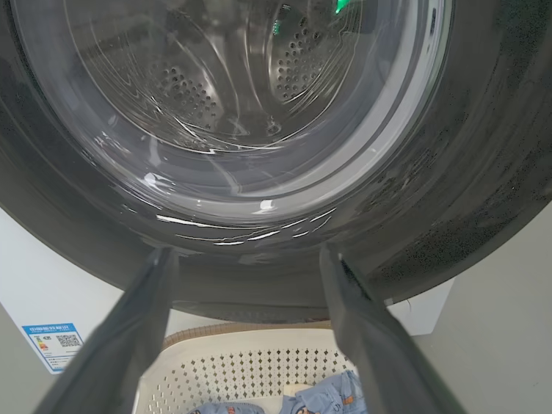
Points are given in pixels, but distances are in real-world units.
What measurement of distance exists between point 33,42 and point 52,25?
2.1cm

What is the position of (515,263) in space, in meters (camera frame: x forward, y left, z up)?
(0.712, -0.461, -0.110)

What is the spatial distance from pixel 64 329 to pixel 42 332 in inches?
1.17

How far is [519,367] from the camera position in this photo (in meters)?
0.536

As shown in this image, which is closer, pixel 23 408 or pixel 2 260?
pixel 2 260

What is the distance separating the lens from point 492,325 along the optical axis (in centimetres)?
59.5

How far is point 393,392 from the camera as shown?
0.071m

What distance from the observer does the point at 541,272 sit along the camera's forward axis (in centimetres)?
69.2

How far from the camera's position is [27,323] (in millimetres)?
436

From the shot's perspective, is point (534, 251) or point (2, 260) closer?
point (2, 260)

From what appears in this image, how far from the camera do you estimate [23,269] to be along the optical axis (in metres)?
0.383

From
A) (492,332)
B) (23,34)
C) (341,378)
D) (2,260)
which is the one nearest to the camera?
(23,34)

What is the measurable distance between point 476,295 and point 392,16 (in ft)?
1.739

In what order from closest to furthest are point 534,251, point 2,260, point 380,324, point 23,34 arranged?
point 380,324 < point 23,34 < point 2,260 < point 534,251

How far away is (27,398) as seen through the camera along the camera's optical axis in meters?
0.495

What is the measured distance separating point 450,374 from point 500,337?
12.0 cm

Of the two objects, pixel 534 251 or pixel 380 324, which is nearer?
pixel 380 324

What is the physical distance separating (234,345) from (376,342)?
0.409 metres

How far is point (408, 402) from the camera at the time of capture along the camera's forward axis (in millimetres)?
68

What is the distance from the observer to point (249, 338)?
17.82 inches

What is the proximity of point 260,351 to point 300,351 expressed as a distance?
50mm

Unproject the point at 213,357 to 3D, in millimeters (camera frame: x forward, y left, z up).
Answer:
(460, 78, -191)

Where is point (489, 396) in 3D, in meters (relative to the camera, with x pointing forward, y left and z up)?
(0.500, -0.287, -0.256)
